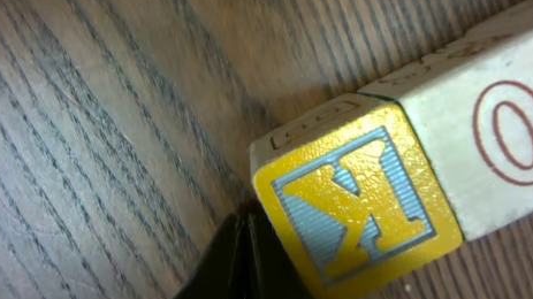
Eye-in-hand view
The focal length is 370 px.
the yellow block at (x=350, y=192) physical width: 32 mm
